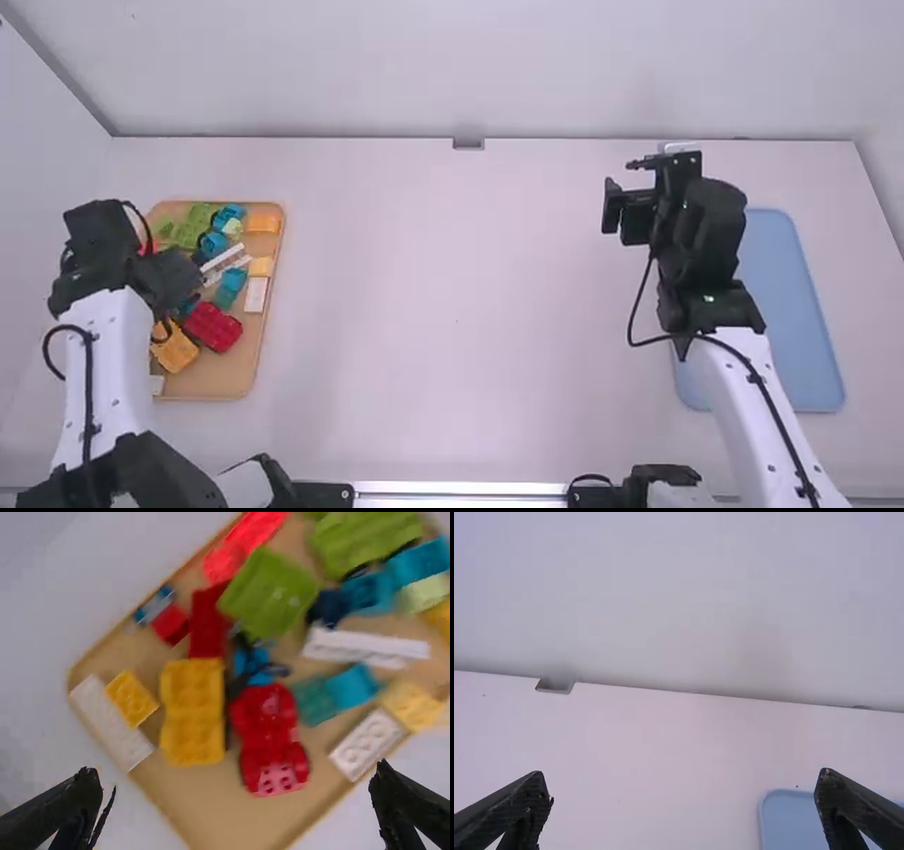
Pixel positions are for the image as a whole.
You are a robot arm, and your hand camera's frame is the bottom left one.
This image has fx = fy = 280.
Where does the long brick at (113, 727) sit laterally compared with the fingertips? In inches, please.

4.6 in to the left.

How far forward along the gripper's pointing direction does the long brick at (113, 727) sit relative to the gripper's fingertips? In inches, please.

6.0 in.

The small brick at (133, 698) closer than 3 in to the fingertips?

No.

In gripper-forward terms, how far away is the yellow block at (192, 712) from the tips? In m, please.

0.138 m.

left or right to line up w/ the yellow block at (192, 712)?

Left.

